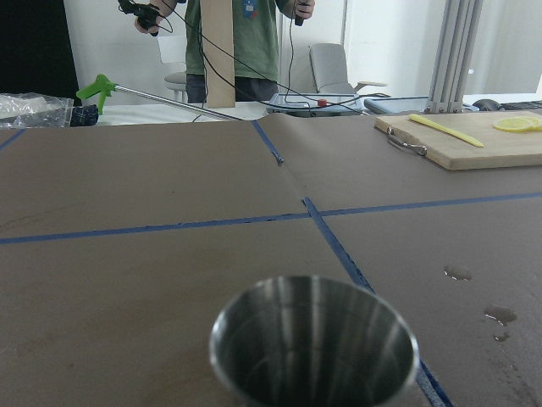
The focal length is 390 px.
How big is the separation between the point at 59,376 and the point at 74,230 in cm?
17.8

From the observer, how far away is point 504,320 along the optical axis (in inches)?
10.46

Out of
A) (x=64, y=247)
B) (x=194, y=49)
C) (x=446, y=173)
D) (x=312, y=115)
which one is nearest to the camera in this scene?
(x=64, y=247)

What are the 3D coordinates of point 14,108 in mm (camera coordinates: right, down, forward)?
(-589, -224, 900)

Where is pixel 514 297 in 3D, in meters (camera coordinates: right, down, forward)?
(0.178, 0.067, 0.288)

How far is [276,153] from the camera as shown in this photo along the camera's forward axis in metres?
0.578

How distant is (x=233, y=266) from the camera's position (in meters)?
0.320

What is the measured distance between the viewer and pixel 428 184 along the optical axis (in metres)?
0.476

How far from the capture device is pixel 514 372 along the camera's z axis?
22.7 cm

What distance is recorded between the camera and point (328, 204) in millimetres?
426

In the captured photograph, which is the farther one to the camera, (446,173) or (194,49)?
(194,49)

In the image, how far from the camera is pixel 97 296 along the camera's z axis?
28.5 cm

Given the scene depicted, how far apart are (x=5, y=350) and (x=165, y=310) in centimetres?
9.6

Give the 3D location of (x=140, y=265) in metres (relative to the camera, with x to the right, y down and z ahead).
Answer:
(-0.107, 0.049, 0.320)

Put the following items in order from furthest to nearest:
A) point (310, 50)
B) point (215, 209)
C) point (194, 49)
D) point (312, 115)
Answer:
point (310, 50)
point (194, 49)
point (312, 115)
point (215, 209)

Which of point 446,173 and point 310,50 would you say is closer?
point 446,173

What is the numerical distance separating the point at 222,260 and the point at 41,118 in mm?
817

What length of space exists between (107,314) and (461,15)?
2.484ft

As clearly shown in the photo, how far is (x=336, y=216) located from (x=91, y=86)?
108.7 centimetres

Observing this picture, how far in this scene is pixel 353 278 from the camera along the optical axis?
0.307m

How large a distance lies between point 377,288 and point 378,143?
1.232 feet

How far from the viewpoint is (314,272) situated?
31.4 cm
